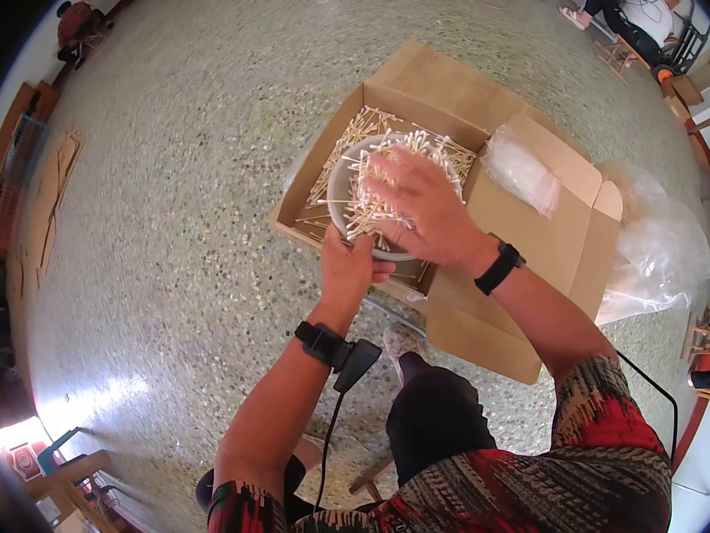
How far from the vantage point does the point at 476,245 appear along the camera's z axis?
29.1 centimetres

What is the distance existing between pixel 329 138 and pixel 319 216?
0.493 ft

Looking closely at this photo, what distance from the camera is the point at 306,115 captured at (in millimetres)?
797

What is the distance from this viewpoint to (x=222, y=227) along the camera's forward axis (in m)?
0.778

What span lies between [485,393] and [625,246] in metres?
0.588

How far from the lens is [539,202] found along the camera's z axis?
38.3 centimetres

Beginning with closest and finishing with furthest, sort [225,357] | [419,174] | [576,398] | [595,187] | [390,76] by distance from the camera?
[576,398]
[419,174]
[595,187]
[390,76]
[225,357]

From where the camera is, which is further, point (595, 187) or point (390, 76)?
point (390, 76)

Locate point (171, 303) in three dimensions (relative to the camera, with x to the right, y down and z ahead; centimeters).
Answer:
(-62.6, 12.4, 77.0)

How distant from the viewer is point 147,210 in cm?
80.0

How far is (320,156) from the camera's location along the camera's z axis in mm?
477

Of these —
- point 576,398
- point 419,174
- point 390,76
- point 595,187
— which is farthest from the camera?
point 390,76

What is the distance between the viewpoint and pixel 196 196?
31.21 inches

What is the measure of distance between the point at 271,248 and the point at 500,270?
636 mm

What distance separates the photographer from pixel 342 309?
0.305m

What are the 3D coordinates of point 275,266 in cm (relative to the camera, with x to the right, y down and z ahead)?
(-23.0, 0.0, 76.5)

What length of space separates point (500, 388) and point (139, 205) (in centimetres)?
144.9

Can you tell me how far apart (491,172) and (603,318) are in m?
0.433

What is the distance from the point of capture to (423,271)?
0.482m

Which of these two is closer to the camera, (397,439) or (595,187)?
(397,439)

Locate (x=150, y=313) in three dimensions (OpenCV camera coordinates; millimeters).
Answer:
(-743, 163, 770)

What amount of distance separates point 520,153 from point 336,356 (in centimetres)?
44.0

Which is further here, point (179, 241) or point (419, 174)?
point (179, 241)
